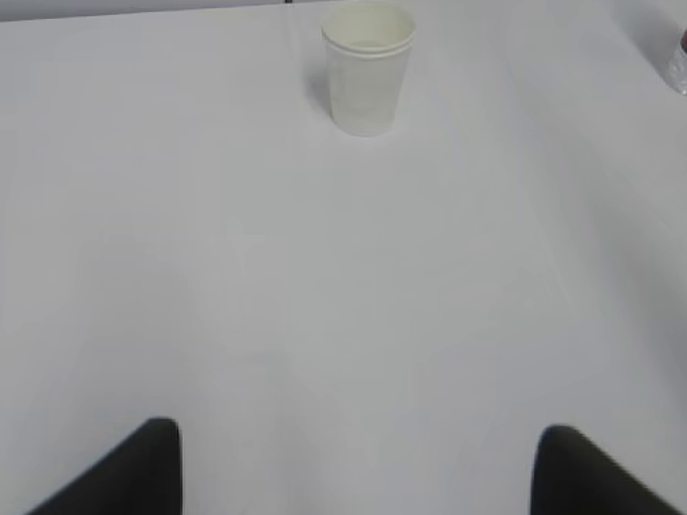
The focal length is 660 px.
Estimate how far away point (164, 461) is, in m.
0.101
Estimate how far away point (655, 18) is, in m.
0.626
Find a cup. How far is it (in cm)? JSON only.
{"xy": [368, 33], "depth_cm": 48.1}
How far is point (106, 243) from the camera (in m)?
0.415
